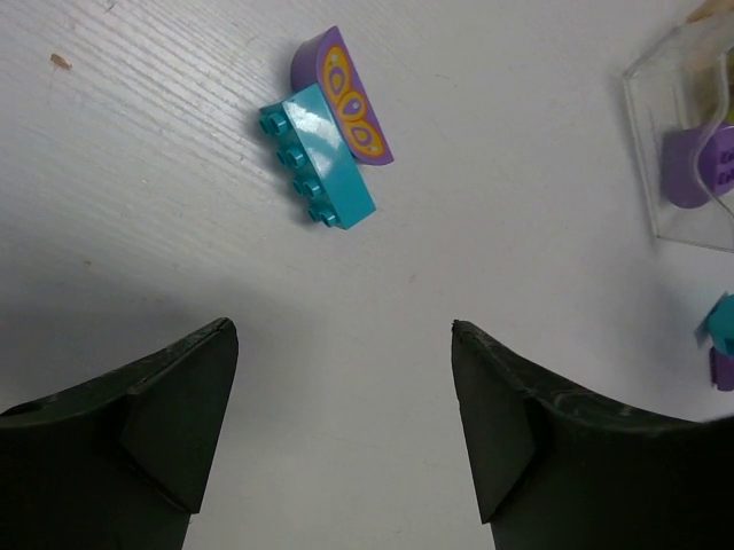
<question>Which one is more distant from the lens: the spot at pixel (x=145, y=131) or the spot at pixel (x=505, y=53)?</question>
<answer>The spot at pixel (x=505, y=53).</answer>
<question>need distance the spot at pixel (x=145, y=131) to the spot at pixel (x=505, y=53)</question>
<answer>Approx. 21.0 cm.</answer>
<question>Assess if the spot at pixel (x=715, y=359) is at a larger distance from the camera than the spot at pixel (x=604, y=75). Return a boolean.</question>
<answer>True</answer>
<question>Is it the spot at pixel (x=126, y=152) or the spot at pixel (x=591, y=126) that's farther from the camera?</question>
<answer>The spot at pixel (x=591, y=126).</answer>
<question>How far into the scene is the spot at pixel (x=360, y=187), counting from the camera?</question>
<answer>Approx. 21.1 cm.</answer>
